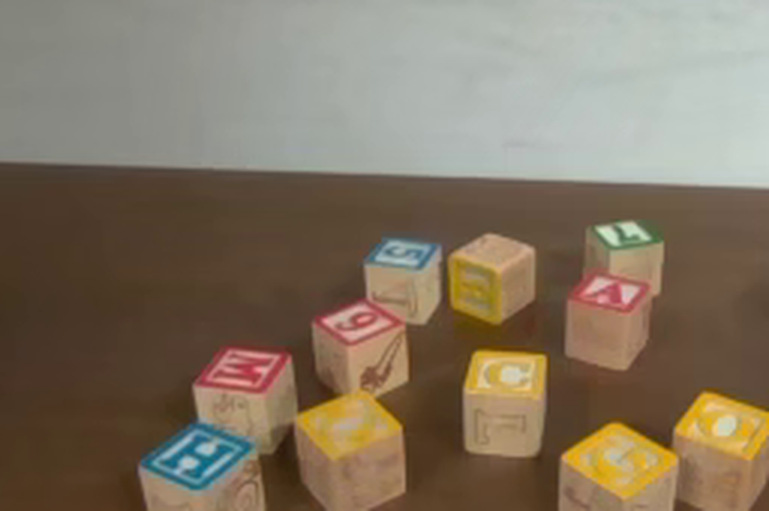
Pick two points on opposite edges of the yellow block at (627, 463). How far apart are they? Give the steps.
True size ≈ 2.9 cm
Endpoints: (583, 439), (654, 479)
Size in the image = √((654 − 583)² + (479 − 439)²) = 81 px
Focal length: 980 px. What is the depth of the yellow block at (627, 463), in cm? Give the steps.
Depth = focal length × true size ÷ size in the image = 980 × 2.9 ÷ 81 = 35.1 cm
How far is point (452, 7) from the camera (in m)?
0.592
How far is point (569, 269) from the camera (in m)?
0.529
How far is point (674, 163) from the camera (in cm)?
62.8
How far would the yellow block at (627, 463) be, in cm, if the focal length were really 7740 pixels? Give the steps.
Depth = focal length × true size ÷ size in the image = 7740 × 2.9 ÷ 81 = 277.1 cm
